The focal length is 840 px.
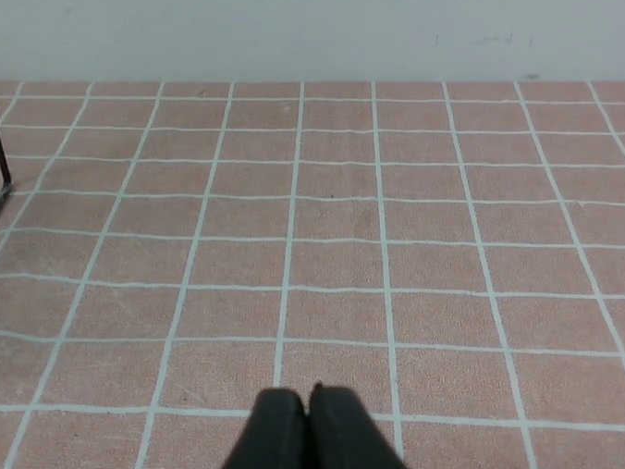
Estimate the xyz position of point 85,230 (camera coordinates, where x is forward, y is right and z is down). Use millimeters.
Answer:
(518, -142, -2)

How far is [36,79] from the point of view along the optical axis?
69.6cm

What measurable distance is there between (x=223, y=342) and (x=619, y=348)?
20.1 cm

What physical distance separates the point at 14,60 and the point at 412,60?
32.7 centimetres

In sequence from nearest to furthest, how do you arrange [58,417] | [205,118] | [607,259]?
[58,417] → [607,259] → [205,118]

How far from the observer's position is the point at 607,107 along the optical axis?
25.46 inches

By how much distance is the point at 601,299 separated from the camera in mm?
464

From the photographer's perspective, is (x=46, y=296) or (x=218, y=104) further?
(x=218, y=104)

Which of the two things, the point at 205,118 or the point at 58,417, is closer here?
the point at 58,417

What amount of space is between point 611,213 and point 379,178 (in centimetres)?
14.7

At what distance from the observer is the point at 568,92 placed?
668mm

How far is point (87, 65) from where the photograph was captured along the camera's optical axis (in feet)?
2.251

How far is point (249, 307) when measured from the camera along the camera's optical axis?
1.500 ft

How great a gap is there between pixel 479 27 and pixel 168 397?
0.402 meters

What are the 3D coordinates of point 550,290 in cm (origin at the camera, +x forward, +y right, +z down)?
(47.0, 13.1, 3.1)

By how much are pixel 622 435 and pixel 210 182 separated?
11.92 inches

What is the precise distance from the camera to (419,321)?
0.448 meters

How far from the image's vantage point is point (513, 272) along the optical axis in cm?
48.3

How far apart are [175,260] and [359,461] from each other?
1.347 ft

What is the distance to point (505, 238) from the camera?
510mm

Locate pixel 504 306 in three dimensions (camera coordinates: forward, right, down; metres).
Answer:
(0.457, 0.103, 0.039)

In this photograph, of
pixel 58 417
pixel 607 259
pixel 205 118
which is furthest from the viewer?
pixel 205 118
